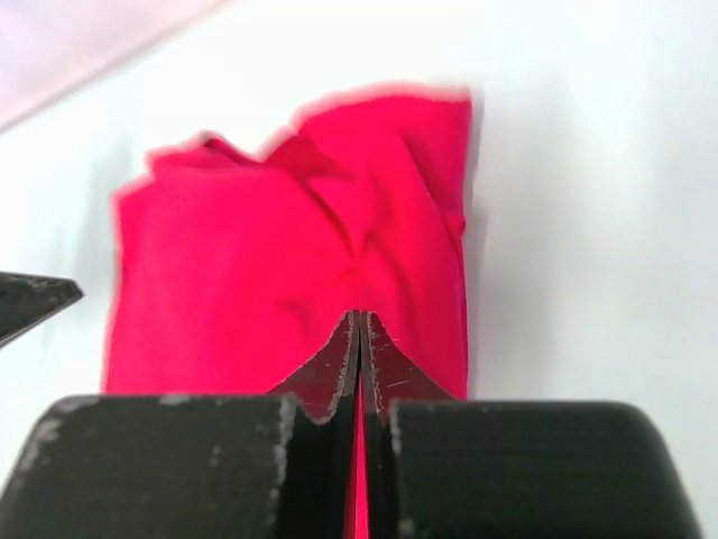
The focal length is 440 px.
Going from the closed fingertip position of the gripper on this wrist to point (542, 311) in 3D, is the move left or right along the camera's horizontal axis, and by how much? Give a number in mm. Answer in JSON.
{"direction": "right", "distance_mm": 79}

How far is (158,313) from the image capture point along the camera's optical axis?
10.05 inches

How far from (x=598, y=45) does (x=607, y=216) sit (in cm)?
8.0

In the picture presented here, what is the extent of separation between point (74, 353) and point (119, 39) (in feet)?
0.902

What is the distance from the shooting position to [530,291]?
19.4cm

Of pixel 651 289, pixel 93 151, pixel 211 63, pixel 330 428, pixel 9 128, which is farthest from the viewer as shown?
pixel 9 128

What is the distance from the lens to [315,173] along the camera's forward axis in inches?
9.24

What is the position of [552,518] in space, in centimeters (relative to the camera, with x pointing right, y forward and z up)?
(1.3, 2.9, -1.7)

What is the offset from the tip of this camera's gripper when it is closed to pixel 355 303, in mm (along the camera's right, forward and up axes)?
(-3, 55, 2)

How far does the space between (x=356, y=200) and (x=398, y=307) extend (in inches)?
2.17

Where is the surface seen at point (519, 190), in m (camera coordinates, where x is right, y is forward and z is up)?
(0.073, 0.204, 0.038)

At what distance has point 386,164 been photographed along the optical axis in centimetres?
20.5

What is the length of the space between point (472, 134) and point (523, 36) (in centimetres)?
5.3

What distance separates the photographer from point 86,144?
0.419 meters

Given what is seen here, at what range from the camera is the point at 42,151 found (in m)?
0.467

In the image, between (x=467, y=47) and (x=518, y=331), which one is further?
(x=467, y=47)

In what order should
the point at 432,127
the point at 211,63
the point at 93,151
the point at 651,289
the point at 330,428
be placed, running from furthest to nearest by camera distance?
the point at 93,151 → the point at 211,63 → the point at 432,127 → the point at 651,289 → the point at 330,428

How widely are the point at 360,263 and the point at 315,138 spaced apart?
0.075 m

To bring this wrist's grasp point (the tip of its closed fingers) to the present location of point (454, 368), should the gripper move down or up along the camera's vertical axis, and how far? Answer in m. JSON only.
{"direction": "down", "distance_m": 0.025}

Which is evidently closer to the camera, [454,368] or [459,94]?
[454,368]

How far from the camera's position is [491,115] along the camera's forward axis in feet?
0.710

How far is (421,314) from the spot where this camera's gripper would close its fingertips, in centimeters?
5.2

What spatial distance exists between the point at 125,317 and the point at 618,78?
304 mm

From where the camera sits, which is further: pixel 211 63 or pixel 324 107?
pixel 211 63

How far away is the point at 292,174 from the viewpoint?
232 millimetres

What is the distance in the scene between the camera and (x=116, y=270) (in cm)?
36.0

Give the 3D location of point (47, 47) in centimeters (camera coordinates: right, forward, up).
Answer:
(-28.4, 38.9, 20.1)
